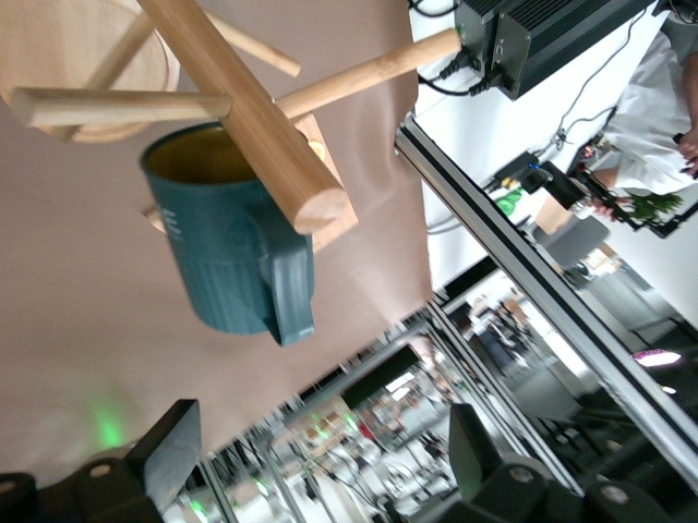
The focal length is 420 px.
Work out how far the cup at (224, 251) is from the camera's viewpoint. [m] 0.183
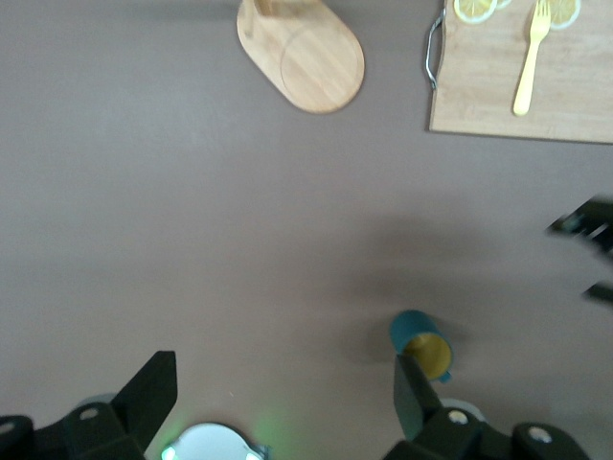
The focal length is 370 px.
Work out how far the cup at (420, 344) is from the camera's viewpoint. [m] 0.602
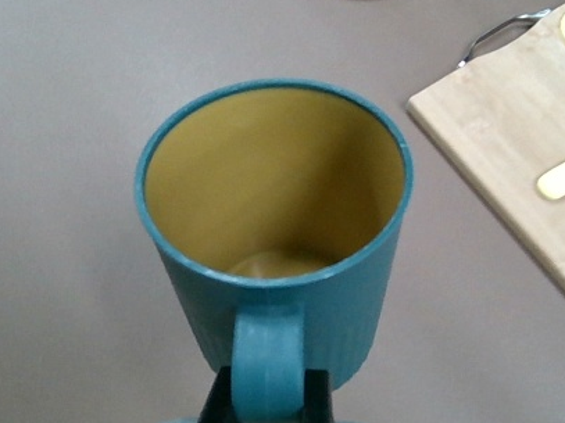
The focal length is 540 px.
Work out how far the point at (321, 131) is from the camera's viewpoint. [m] 0.191
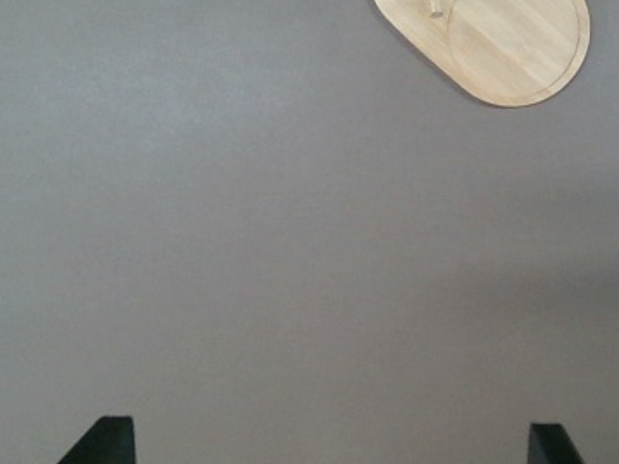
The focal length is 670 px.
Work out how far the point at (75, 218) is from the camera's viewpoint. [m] 0.664
